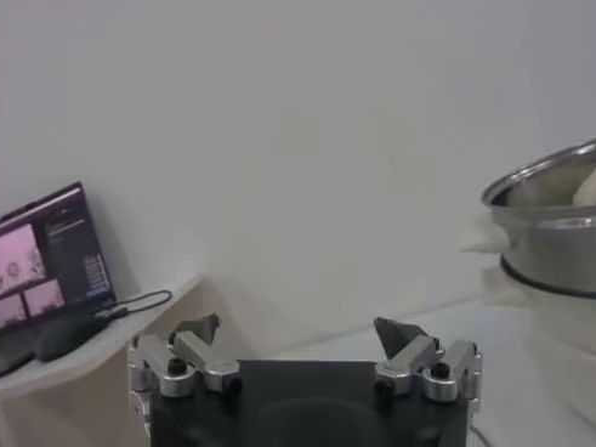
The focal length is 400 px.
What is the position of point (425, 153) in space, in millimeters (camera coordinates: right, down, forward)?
(211, -115, 670)

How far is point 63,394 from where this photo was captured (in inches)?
35.47

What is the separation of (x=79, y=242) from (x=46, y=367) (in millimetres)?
343

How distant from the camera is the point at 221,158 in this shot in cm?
73.6

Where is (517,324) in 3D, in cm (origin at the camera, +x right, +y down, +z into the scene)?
(31.7, 14.6, 58.4)

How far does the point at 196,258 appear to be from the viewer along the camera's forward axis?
0.78 meters

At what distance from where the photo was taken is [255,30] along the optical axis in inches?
26.89

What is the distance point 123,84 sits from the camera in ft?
2.44

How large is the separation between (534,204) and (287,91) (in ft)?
1.39

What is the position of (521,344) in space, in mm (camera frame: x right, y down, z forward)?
(297, 161, 539)

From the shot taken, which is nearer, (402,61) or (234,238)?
(402,61)

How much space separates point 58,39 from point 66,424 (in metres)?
0.85

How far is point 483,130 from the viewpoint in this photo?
645 mm

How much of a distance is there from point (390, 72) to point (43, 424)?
1.09m

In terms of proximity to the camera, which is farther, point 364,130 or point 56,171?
point 56,171

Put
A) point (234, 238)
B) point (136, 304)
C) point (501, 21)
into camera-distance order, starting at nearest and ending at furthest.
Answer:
point (501, 21), point (136, 304), point (234, 238)

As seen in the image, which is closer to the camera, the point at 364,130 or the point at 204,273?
the point at 364,130

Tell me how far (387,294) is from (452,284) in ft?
0.36

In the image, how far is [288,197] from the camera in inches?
28.60

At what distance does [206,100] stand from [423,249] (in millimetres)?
468

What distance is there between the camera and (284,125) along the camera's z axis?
704mm

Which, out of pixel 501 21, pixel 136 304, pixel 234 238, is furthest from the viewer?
pixel 234 238

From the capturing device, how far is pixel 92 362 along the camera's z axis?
480mm
